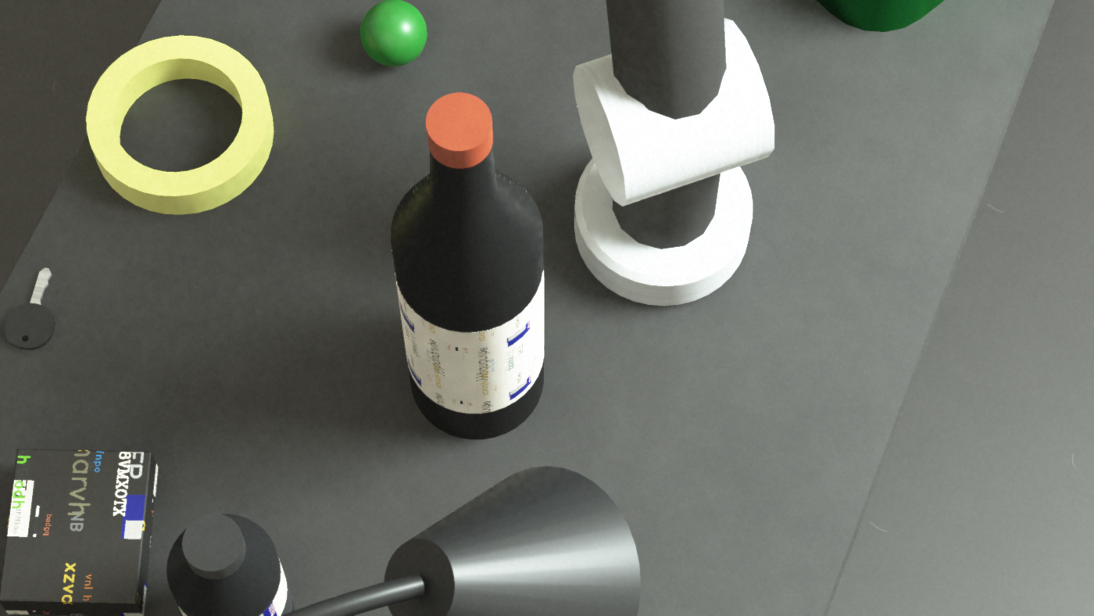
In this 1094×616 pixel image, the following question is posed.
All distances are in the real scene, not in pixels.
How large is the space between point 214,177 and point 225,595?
288mm

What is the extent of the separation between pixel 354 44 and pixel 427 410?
9.83 inches

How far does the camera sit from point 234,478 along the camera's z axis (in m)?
1.322

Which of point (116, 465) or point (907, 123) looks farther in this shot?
point (907, 123)

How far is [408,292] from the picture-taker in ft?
3.887

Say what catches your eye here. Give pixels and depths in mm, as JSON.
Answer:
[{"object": "key", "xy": [31, 319], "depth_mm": 1358}, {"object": "ball", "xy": [393, 33], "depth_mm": 1397}]

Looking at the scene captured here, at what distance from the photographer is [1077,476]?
1980 millimetres

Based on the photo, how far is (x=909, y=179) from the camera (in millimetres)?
1399

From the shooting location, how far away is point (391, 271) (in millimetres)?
1374

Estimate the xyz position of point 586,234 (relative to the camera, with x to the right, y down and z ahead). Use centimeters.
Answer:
(2.2, -4.1, 134.7)

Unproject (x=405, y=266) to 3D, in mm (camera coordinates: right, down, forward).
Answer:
(-70, -20, 1165)

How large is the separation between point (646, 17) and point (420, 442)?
0.300 metres

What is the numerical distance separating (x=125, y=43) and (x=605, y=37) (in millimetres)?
831

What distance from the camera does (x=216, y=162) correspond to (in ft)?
4.516

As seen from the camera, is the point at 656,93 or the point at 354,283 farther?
the point at 354,283

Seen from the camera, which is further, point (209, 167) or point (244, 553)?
point (209, 167)

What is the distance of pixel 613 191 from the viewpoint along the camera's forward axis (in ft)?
4.140

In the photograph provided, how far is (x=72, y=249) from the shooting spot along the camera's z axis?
1.380 meters
